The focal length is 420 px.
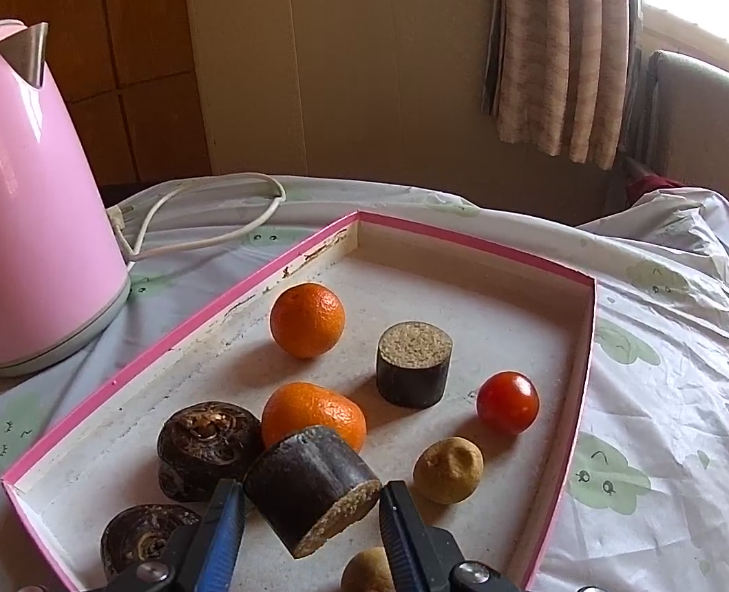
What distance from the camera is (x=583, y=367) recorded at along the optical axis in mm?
191

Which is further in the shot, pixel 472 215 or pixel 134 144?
pixel 134 144

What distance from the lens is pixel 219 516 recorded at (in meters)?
0.09

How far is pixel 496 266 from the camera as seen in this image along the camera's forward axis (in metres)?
0.29

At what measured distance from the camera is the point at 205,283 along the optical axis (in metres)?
0.30

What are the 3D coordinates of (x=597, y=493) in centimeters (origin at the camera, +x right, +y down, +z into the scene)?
(11.3, 8.4, 16.1)

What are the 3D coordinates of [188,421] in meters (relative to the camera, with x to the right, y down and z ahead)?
(-0.069, 0.048, 0.152)

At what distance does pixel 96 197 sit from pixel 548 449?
316 mm

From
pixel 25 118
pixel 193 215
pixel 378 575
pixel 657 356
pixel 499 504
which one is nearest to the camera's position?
pixel 378 575

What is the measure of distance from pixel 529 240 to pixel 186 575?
356 mm

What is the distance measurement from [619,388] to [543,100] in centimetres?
88.2

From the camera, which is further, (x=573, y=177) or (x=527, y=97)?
(x=573, y=177)

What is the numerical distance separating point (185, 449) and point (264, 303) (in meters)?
0.13

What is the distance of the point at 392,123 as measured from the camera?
1238 mm

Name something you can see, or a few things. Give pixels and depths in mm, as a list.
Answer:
- pink electric kettle [4, 203]: 178 mm
- tomato [508, 403]: 173 mm
- pink-rimmed tray [520, 258]: 280 mm

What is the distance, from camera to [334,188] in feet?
1.47

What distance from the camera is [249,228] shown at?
1.095ft

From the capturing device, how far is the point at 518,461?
171 millimetres
